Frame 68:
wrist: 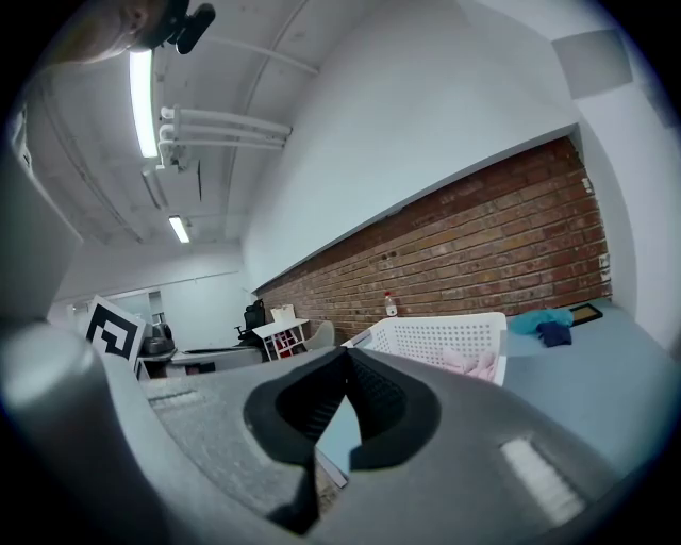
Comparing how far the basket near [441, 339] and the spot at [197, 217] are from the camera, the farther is the spot at [197, 217].
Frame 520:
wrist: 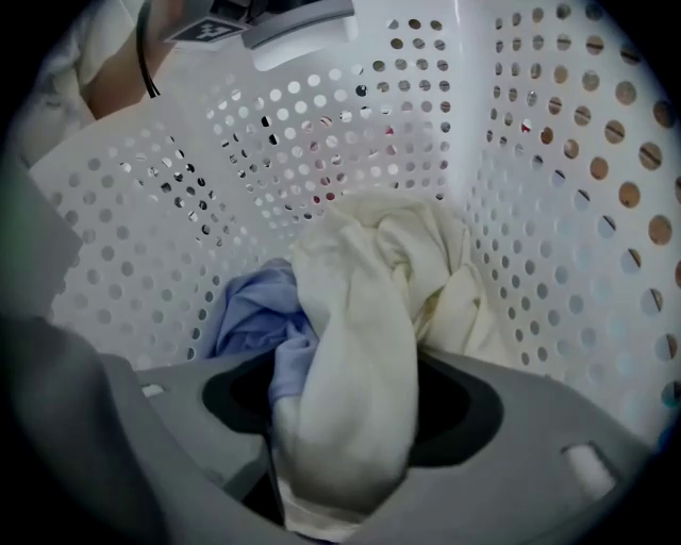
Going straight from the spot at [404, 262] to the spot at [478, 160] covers 0.1 m.
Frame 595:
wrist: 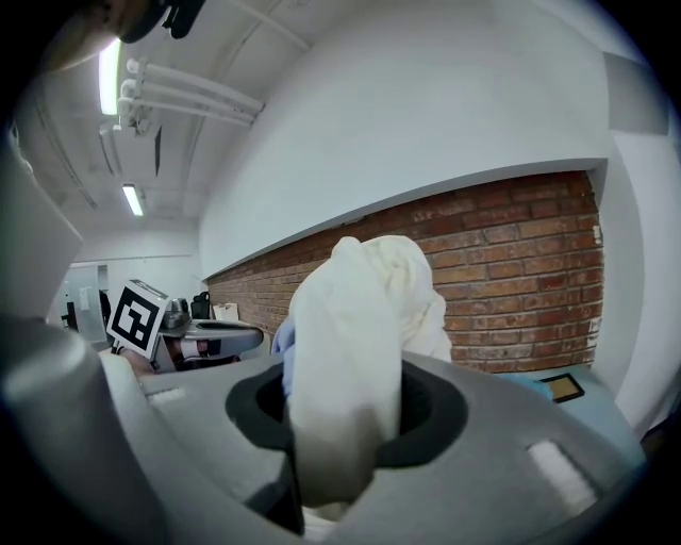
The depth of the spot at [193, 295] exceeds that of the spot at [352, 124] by 2.5 m.
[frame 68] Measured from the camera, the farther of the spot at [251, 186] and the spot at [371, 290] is the spot at [251, 186].
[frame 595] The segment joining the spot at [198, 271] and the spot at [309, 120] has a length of 4.3 m.
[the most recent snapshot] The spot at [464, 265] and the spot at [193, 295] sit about 4.8 m from each other.
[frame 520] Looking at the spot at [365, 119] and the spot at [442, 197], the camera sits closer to the spot at [365, 119].
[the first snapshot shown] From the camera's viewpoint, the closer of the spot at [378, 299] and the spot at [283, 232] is the spot at [378, 299].
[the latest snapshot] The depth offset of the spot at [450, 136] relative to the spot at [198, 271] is -2.8 m.
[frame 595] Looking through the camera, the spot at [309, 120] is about 0.7 m away.
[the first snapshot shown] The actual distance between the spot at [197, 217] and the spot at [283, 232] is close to 2.7 m.
